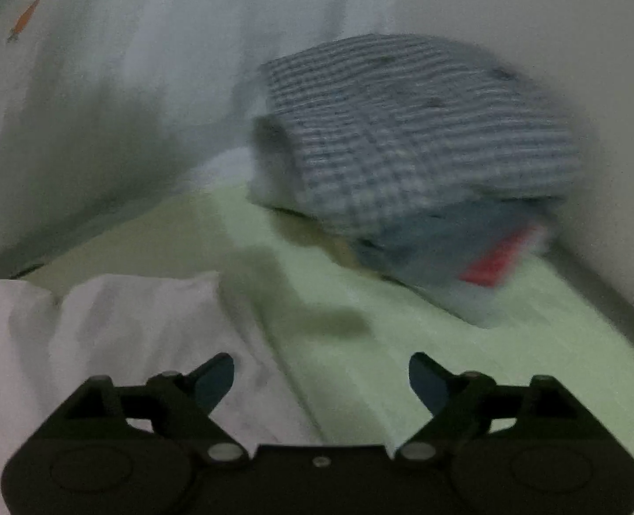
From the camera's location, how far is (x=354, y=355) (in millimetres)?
223

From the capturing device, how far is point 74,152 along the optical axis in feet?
1.204

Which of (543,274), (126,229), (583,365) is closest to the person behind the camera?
(583,365)

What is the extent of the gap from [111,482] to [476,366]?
22.5 centimetres

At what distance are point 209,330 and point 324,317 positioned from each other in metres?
0.093

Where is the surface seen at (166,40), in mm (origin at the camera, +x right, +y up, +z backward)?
(-209, 304, -346)

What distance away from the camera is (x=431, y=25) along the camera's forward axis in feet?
1.193

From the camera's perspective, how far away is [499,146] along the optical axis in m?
0.184

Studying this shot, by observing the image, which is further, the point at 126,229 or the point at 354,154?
the point at 126,229

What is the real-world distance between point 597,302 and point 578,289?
2.5cm

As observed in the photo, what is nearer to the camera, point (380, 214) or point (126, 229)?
point (380, 214)

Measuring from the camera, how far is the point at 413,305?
0.253m

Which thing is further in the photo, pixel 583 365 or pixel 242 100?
pixel 242 100

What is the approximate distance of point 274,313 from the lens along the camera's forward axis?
26.0 cm

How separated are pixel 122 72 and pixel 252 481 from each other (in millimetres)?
493

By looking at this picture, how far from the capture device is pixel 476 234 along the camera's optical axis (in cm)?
23.0

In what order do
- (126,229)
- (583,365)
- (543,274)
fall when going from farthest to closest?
(126,229) > (543,274) > (583,365)

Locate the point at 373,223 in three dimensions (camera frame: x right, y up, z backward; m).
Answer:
(0.033, 0.020, -0.189)

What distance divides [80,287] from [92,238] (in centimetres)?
12.5

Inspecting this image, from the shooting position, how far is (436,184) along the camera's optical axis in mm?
180

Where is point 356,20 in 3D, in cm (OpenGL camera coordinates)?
(6.2, 40.2, -44.3)

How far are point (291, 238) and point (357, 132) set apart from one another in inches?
6.13

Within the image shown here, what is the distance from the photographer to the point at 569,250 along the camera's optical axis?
27.9cm
